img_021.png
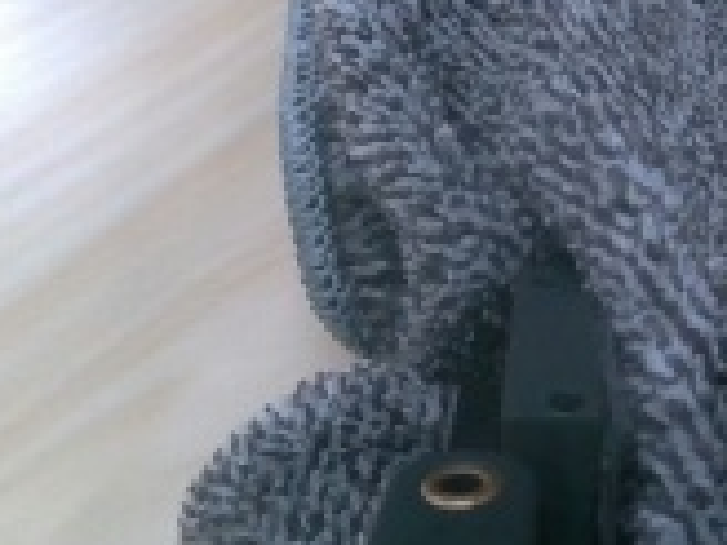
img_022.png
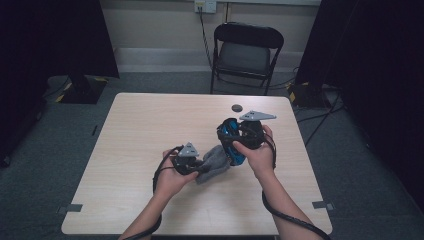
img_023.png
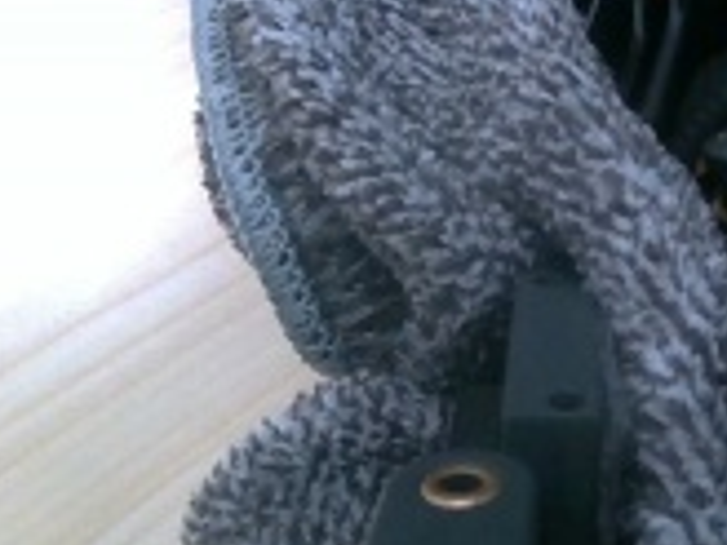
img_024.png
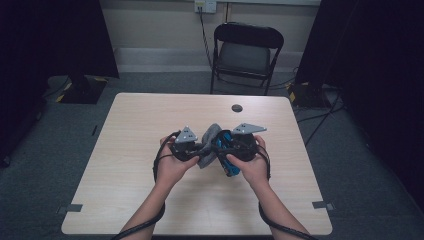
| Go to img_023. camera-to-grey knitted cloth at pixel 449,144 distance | 4 inches |
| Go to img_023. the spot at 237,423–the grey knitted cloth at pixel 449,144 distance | 6 inches |
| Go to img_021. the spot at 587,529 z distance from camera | 3 inches |
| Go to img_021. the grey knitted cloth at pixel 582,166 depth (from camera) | 4 inches |
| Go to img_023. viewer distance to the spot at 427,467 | 3 inches |
